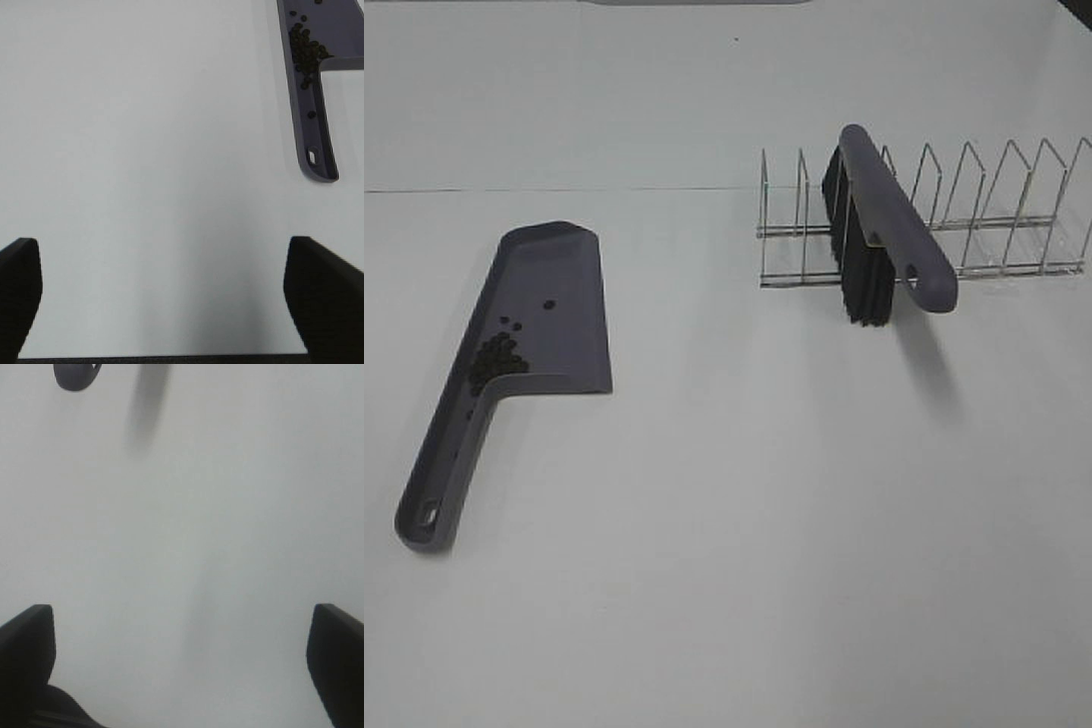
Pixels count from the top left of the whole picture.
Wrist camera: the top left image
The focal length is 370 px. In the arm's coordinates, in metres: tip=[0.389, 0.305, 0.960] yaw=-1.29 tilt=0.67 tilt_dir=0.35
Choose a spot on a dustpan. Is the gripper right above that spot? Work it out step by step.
Dustpan: pixel (317, 83)
Going straight down, the gripper lands at: (170, 278)
Gap right in the picture ≈ 0.162 m
Gap up in the picture ≈ 0.208 m
Picture right, in the arm's axes = (cos(yaw), sin(yaw)) = (cos(-1.29), sin(-1.29)) = (0.277, -0.961)
Picture up, in the arm's axes = (-sin(yaw), cos(yaw)) = (0.961, 0.277)
Move = gap right * picture right + gap up * picture up = 0.162 * (0.277, -0.961) + 0.208 * (0.961, 0.277) = (0.245, -0.098) m
New position = tip + move = (0.389, 0.305) + (0.245, -0.098) = (0.634, 0.207) m
Distance to move = sqrt(0.245^2 + (-0.098)^2) = 0.264 m
Lined up (within 0.02 m)? 0.264 >= 0.02, so no
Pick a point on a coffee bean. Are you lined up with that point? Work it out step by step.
Coffee bean: pixel (307, 49)
Going straight down, the gripper lands at: (170, 278)
Gap right in the picture ≈ 0.160 m
Gap up in the picture ≈ 0.258 m
Picture right, in the arm's axes = (cos(yaw), sin(yaw)) = (cos(-1.29), sin(-1.29)) = (0.277, -0.961)
Picture up, in the arm's axes = (-sin(yaw), cos(yaw)) = (0.961, 0.277)
Move = gap right * picture right + gap up * picture up = 0.160 * (0.277, -0.961) + 0.258 * (0.961, 0.277) = (0.292, -0.082) m
New position = tip + move = (0.389, 0.305) + (0.292, -0.082) = (0.681, 0.223) m
Distance to move = sqrt(0.292^2 + (-0.082)^2) = 0.303 m
Lined up (within 0.02 m)? 0.303 >= 0.02, so no
